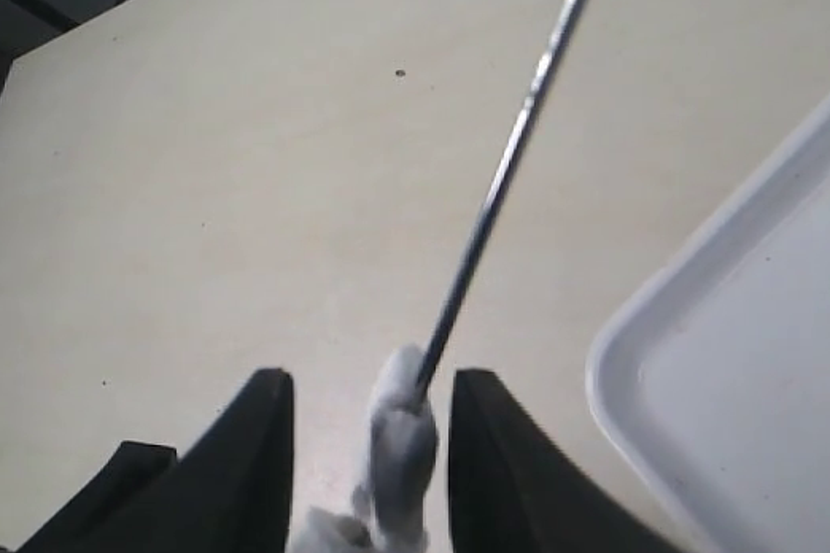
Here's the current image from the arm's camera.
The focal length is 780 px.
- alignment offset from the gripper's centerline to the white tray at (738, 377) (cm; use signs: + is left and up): -13, -8
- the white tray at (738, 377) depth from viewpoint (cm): 27
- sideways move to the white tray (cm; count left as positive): -13
